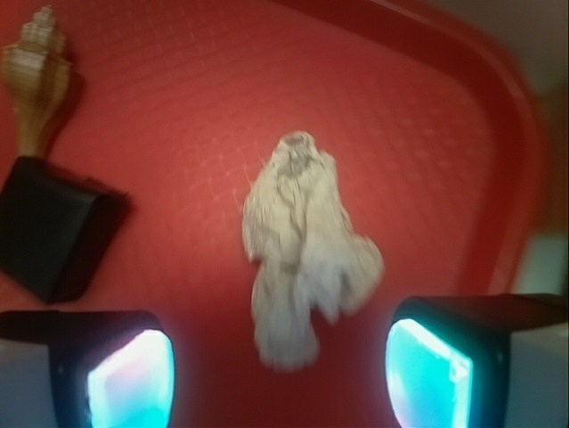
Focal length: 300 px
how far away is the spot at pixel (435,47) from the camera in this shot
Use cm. 12.8 centimeters
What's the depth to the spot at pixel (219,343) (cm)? 11.9 centimeters
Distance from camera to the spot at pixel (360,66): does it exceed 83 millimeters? yes
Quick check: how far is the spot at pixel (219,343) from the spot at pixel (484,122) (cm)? 15.6 centimeters
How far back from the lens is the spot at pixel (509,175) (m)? 0.125 meters
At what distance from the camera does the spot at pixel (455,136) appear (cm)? 13.2 centimeters
